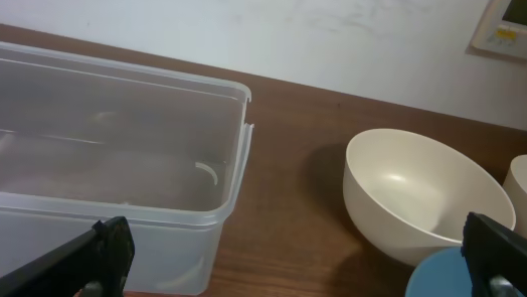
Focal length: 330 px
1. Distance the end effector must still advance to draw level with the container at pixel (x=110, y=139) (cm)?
24.2 centimeters
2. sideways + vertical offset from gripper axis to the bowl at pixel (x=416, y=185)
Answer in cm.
15.6 centimeters right, then 17.6 centimeters down
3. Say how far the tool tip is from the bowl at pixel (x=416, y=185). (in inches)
13.8 inches
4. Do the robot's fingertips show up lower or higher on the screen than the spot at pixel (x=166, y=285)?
higher
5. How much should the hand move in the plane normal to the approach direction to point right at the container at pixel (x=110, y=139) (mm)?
200 millimeters left, then 103 millimeters down
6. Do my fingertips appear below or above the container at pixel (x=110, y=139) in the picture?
below
